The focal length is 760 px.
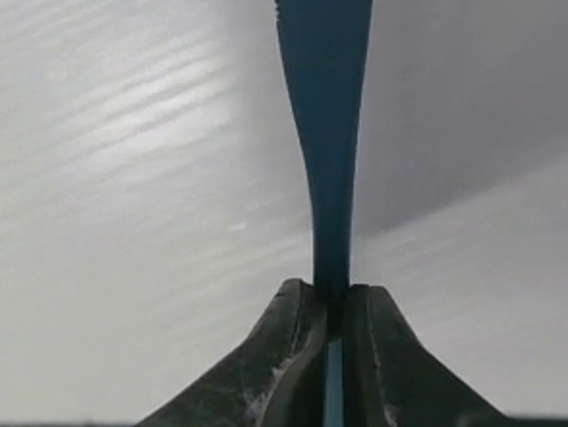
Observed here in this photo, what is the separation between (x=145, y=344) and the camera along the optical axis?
7.50 inches

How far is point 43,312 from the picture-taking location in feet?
0.606

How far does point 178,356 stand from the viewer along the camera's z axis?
19.2 cm

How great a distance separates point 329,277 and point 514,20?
2.32 inches

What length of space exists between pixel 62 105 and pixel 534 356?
0.126 m

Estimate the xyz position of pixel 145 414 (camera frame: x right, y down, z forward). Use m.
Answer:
(-0.036, 0.053, 0.206)

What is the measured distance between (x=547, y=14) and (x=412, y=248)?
5.9 cm

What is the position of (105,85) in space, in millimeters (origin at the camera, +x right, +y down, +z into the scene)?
(-34, -25, 148)

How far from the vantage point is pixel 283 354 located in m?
0.102

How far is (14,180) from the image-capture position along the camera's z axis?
162 millimetres

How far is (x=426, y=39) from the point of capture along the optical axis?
0.458 feet

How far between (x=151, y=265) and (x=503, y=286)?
8.1 centimetres

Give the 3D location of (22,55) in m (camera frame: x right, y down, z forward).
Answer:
(-0.049, -0.030, 0.145)

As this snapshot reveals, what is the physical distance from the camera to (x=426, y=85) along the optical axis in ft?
0.476

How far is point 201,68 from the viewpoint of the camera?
145 mm

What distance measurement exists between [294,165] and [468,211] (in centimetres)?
3.9

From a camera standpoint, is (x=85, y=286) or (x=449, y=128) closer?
(x=449, y=128)

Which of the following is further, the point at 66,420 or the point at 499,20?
the point at 66,420

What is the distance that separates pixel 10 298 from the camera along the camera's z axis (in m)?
0.183

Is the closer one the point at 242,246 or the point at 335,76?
the point at 335,76

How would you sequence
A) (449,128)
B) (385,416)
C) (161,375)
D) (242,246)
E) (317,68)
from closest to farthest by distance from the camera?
(385,416) → (317,68) → (449,128) → (242,246) → (161,375)

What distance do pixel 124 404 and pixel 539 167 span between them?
4.82 inches

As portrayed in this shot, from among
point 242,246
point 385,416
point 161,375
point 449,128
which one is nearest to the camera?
point 385,416
